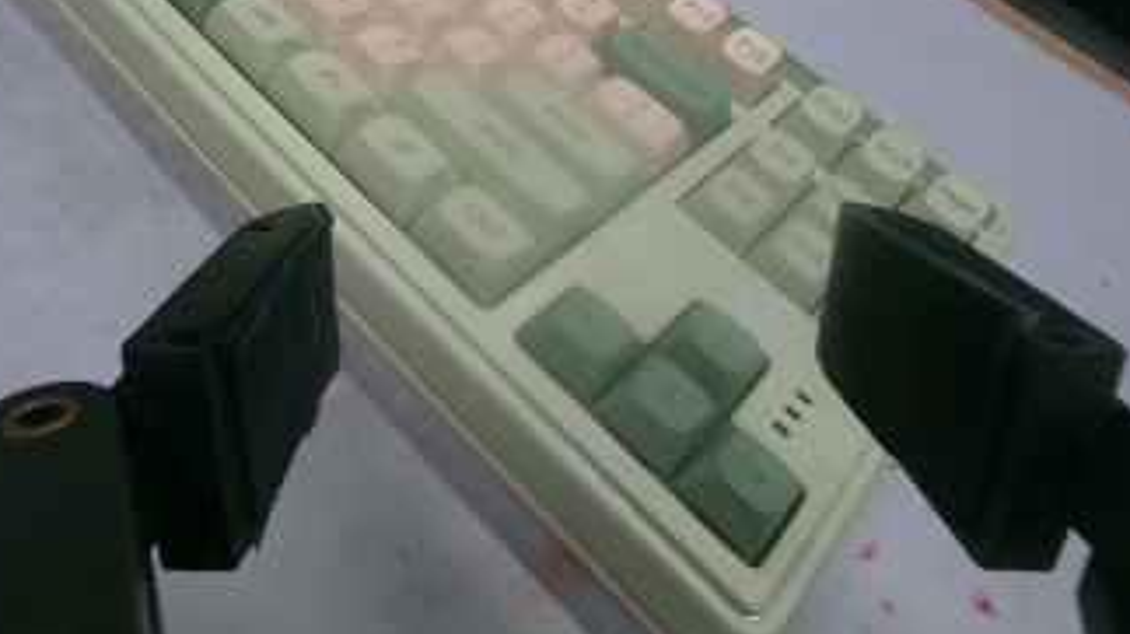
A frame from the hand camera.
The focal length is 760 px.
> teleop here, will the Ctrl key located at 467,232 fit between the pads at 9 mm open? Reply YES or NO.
NO
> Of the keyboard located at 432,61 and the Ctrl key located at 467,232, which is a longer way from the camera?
The keyboard lies farther out.
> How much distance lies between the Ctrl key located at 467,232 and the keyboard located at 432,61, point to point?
5.5 cm
